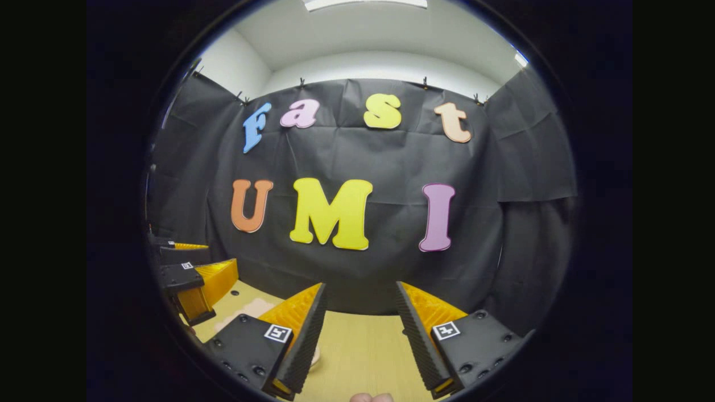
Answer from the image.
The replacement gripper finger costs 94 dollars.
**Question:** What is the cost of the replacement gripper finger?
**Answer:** The replacement gripper finger costs 94 dollars.

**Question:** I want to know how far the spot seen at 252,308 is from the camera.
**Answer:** 591 mm

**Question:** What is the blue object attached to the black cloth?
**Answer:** It is a decorative letter F.

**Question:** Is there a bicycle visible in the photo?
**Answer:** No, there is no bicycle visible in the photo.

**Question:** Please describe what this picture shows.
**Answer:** The picture is a fisheye view of black and orange gripper fingers above a light-coloured surface, with colourful letters spelling "Fast UMI" on a black cloth backdrop.

